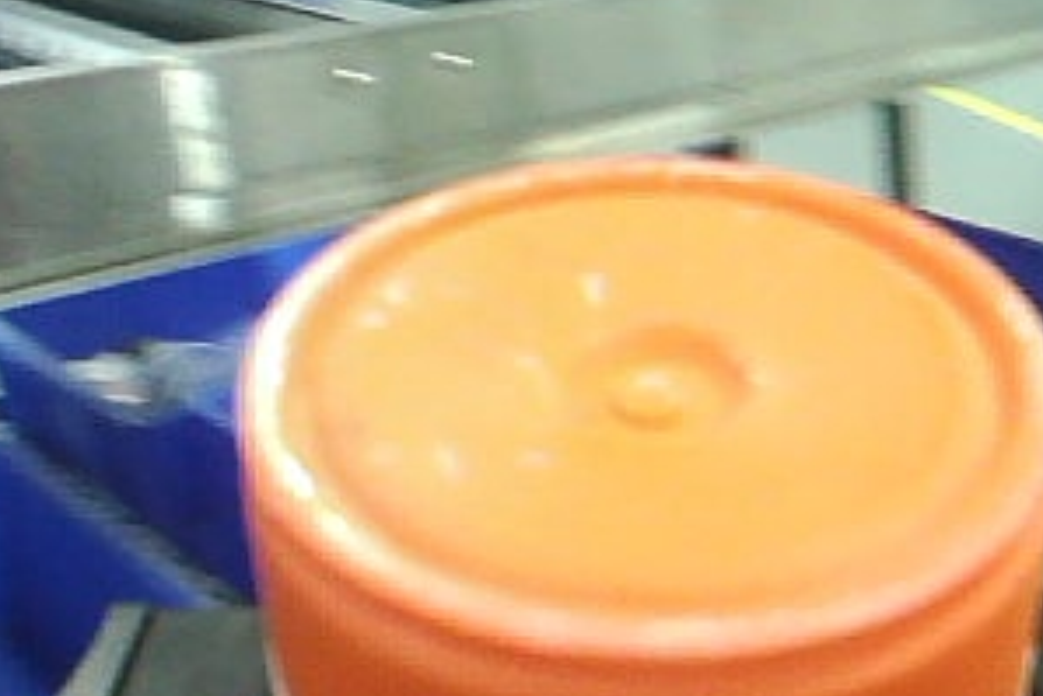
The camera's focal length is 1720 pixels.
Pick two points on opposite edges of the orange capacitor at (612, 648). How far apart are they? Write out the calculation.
Actual span ≈ 3.9 cm
Edges: (267, 648), (1034, 648)
Apparent span = 1034 - 267 = 767 px
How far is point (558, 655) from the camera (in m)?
0.08
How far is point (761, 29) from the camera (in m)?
1.04
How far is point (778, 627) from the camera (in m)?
0.08
